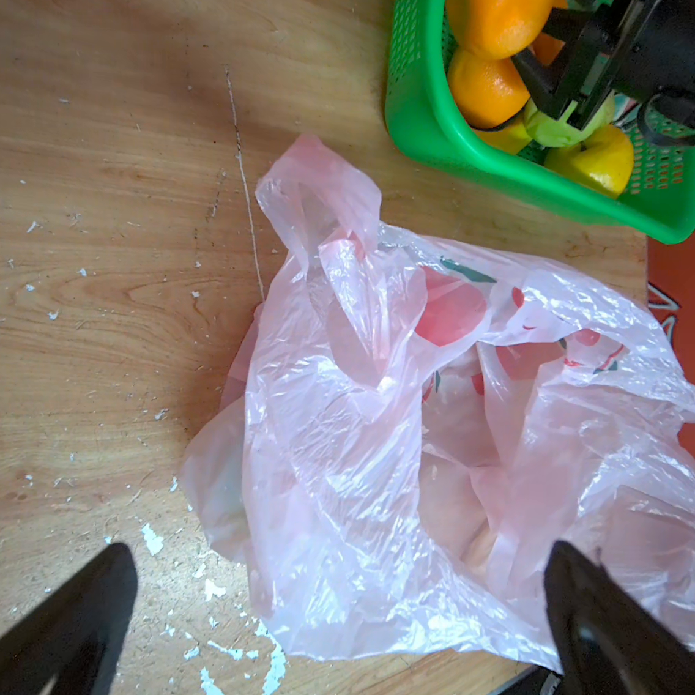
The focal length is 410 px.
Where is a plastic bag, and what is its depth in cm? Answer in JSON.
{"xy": [343, 451], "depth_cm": 19.8}
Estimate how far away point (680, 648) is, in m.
0.063
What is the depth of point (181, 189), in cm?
26.9
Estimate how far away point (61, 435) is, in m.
0.238
